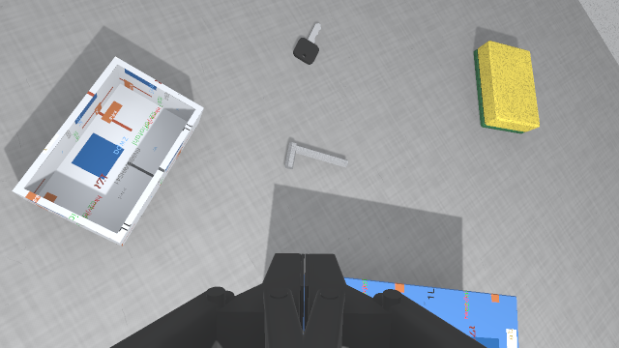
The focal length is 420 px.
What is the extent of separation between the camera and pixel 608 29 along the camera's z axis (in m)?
2.084

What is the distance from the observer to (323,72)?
0.420 m

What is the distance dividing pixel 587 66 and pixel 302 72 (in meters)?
0.431

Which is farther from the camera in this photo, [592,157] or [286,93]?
[592,157]

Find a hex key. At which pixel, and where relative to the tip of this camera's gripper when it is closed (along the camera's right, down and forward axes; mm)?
(310, 154), offset (3, -54, 255)

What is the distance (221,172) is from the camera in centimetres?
35.9

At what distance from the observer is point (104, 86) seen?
312mm

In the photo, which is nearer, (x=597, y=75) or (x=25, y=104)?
(x=25, y=104)

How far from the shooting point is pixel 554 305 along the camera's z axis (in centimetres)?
45.9

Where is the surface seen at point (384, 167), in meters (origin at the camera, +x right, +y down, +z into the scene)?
(0.076, -0.006, 0.420)

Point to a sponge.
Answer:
[506, 88]

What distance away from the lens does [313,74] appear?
0.416 m

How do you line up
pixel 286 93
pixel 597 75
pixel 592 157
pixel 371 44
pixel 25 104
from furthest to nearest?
pixel 597 75, pixel 592 157, pixel 371 44, pixel 286 93, pixel 25 104

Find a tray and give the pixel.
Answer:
(112,153)

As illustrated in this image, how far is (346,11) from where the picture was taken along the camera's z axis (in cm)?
44.9

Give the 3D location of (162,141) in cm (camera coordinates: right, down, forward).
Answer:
(-12.1, -2.7, 34.5)

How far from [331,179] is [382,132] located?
0.262 feet

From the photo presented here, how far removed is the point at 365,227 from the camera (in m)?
0.397

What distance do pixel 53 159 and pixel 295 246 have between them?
0.198 meters

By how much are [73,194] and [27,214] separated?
32 millimetres
